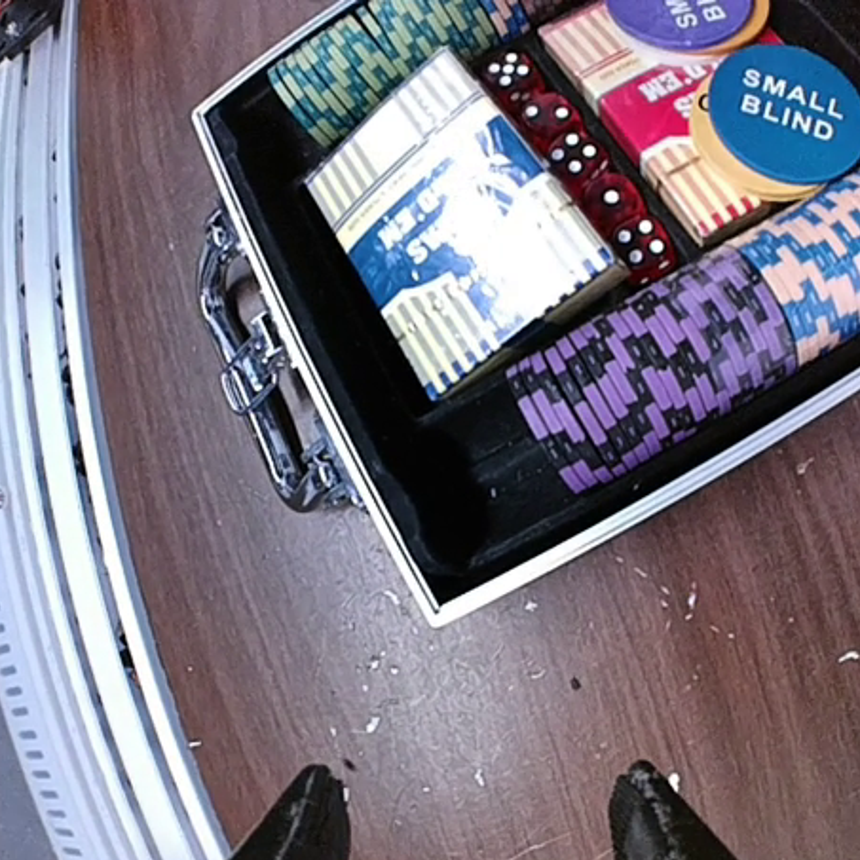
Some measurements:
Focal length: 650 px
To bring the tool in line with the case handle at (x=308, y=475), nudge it left.
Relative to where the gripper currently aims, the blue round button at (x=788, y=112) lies 8.9 cm right and 11.5 cm up.
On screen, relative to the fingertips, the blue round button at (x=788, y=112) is higher.
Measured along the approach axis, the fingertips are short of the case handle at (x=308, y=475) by 12.0 cm.
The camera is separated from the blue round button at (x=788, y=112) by 14.9 cm.
